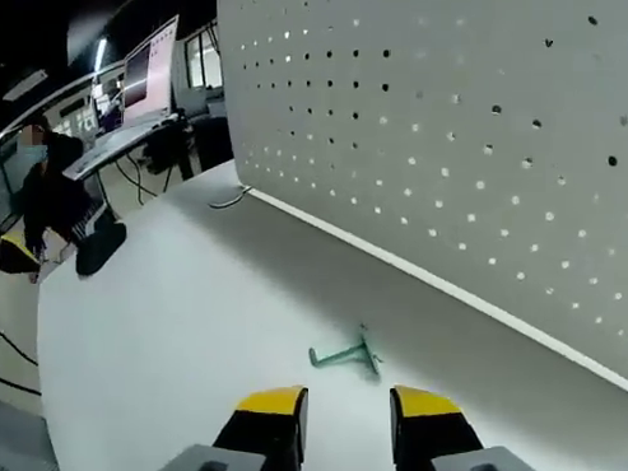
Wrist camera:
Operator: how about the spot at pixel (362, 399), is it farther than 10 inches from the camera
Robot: Nope.
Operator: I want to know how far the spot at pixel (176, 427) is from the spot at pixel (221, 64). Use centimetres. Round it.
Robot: Just about 38 centimetres.
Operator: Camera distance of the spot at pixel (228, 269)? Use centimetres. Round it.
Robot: Estimated at 25 centimetres.
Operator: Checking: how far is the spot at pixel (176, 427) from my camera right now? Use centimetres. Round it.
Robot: 13 centimetres, roughly.
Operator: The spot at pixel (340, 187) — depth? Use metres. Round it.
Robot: That's 0.24 metres.
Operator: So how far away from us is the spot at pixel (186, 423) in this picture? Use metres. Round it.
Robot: 0.13 metres from the camera.
